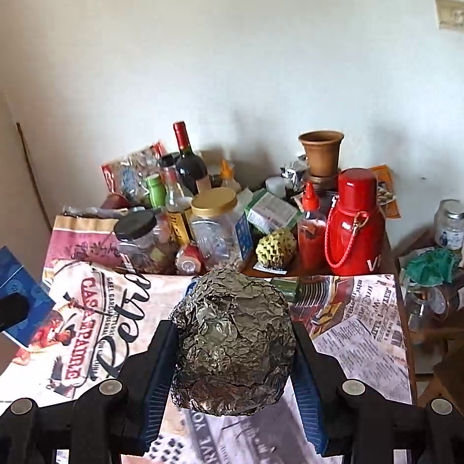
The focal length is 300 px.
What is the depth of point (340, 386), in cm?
7.3
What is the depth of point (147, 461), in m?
0.33
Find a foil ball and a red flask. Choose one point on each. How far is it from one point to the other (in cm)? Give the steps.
Foil ball: at (237, 343), depth: about 9.5 cm
Red flask: at (355, 221), depth: about 42.9 cm
Gap across the image: about 20.6 cm
Depth gap = 42.9 - 9.5 = 33.4 cm
Distance = sqrt(gap across the image^2 + depth gap^2) = sqrt(20.6^2 + 33.4^2) = 39.2 cm
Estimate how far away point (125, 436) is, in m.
0.06
